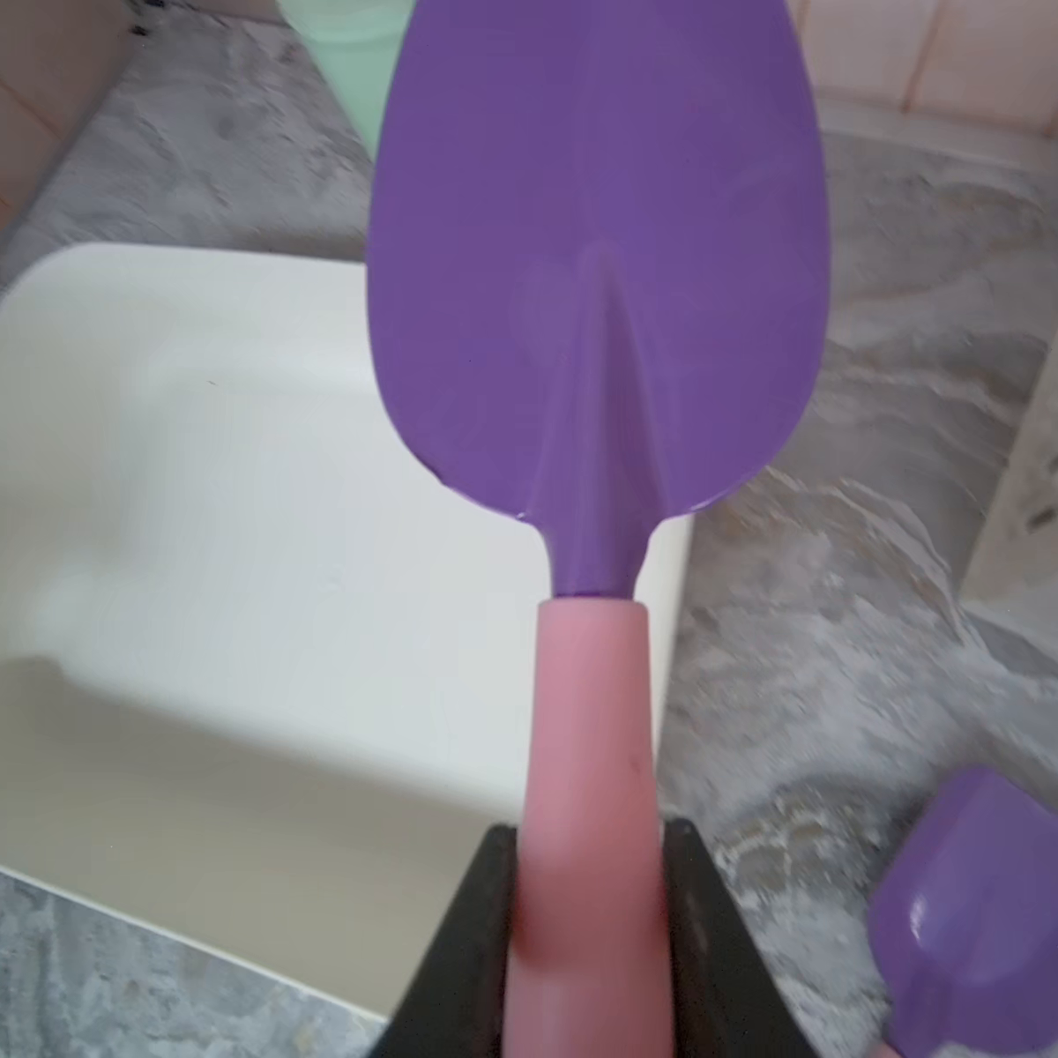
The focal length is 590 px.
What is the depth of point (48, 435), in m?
0.326
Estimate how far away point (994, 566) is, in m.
0.246
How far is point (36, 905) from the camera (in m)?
0.298
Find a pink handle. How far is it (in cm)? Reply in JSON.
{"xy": [589, 1001], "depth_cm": 7.1}
